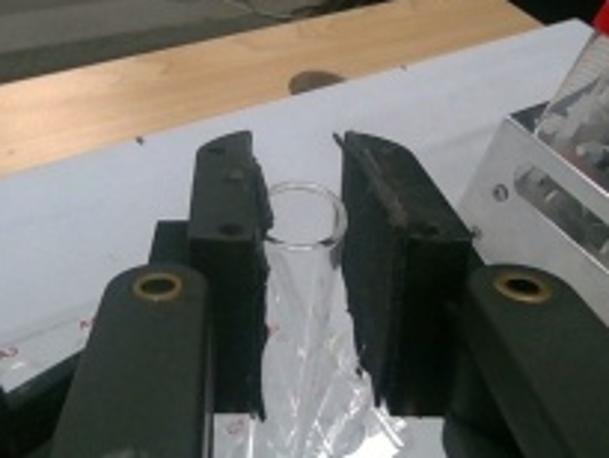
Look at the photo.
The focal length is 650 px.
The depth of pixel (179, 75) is 43.1 centimetres.
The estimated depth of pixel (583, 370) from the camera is 6.5 centimetres.
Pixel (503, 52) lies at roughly 49.3 centimetres from the camera.
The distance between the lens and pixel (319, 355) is 13.1 centimetres.
